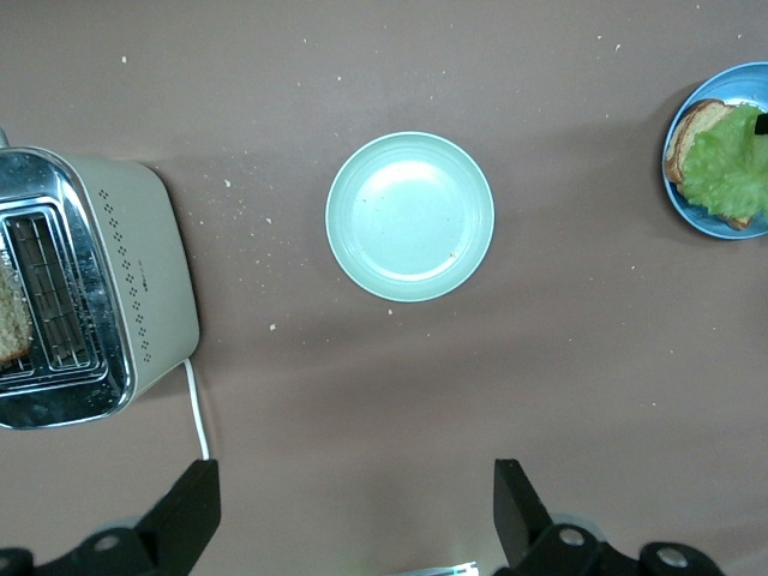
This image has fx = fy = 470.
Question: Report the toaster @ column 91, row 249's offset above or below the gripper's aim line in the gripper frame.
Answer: Up by 0.08 meters.

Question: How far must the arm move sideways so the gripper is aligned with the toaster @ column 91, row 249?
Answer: Left by 0.24 meters.

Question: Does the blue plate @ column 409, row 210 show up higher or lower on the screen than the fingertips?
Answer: Higher.

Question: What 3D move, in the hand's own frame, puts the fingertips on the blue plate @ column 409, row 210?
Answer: Right by 0.04 meters; up by 0.13 meters; forward by 0.41 meters.

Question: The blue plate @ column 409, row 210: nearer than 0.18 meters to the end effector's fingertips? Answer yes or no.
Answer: No.

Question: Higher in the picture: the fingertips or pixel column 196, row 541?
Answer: The fingertips.

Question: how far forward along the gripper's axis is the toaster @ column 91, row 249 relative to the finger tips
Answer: 0.24 meters.

